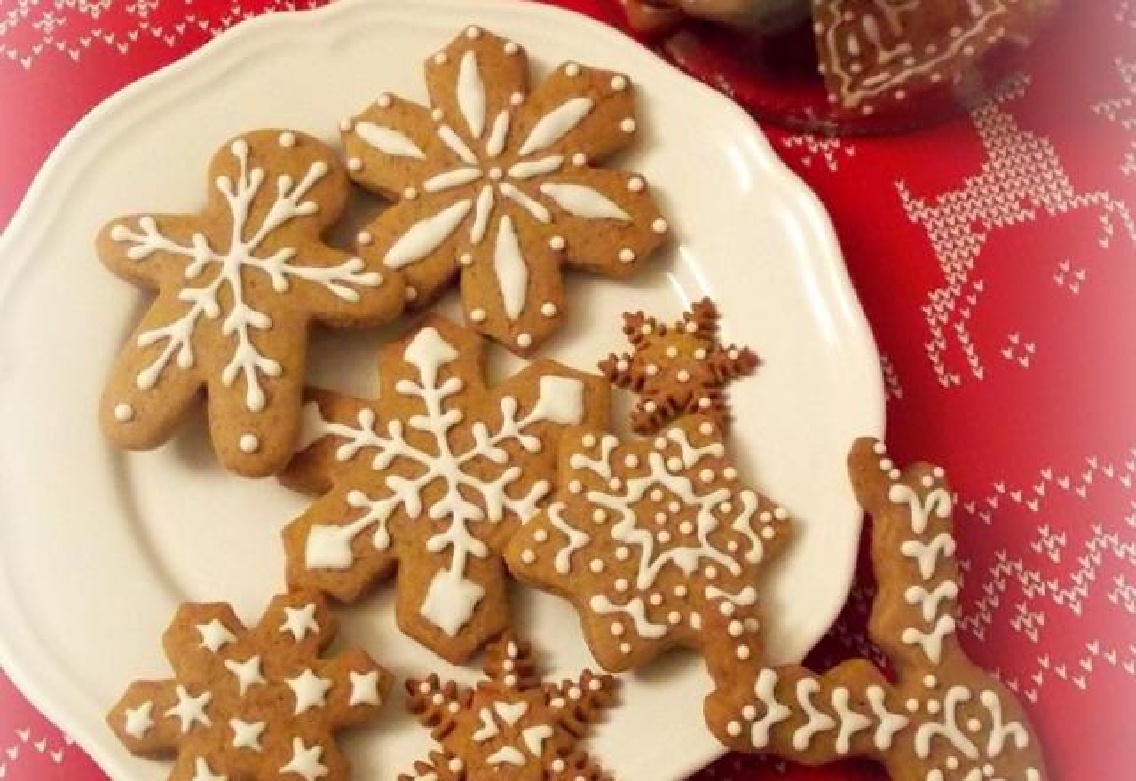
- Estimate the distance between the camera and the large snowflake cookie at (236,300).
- 533 mm.
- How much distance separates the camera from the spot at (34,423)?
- About 530 mm from the camera.
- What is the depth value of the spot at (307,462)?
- Estimated at 527 mm.
